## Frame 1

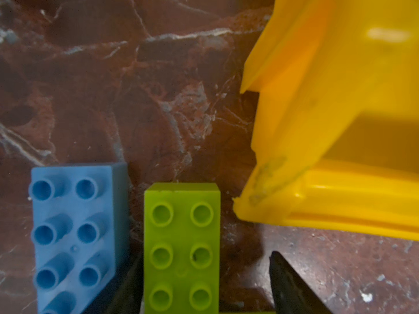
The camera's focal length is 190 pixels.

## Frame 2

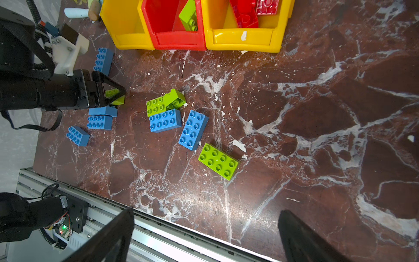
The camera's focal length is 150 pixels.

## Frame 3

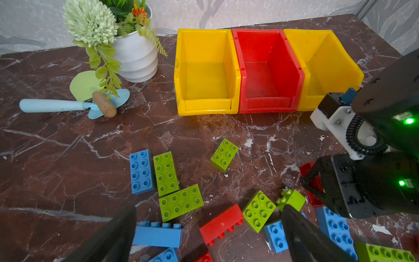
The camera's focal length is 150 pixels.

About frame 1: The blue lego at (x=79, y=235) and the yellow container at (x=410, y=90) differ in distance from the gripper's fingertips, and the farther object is the yellow container.
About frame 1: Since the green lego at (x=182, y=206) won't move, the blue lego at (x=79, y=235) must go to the right in the image to meet it.
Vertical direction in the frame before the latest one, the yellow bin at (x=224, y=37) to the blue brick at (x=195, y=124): down.
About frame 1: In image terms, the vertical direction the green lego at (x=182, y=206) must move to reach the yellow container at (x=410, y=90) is up.
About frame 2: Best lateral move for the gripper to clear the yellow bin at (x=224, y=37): left.
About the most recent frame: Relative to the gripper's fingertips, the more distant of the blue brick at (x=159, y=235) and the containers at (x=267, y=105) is the containers.
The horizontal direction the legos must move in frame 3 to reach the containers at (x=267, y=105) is right.
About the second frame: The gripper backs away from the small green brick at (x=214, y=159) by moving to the left.
